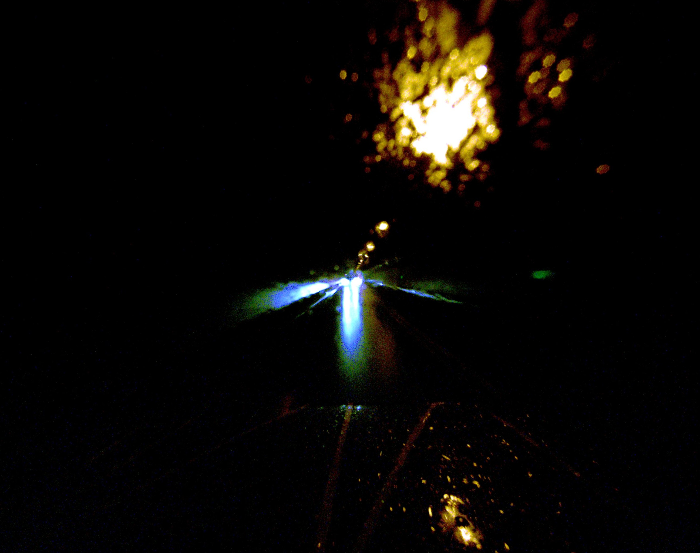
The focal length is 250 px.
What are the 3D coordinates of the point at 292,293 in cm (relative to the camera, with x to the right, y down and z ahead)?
(-337, 82, 1404)

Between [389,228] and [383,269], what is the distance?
3869 cm

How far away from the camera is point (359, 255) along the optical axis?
38.8m

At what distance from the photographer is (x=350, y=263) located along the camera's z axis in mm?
66290

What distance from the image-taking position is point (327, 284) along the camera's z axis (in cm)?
3330

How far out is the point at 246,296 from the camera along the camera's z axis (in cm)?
803

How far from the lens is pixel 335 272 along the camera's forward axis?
49113 millimetres

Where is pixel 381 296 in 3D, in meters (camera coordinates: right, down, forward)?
(2.54, 1.47, 20.69)

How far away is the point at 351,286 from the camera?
4001 centimetres

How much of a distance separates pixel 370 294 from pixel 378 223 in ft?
30.6

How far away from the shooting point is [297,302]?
1468cm

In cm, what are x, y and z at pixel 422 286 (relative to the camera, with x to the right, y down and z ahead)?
(697, 65, 2402)

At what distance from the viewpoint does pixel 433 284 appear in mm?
20643

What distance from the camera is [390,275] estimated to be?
45041 mm
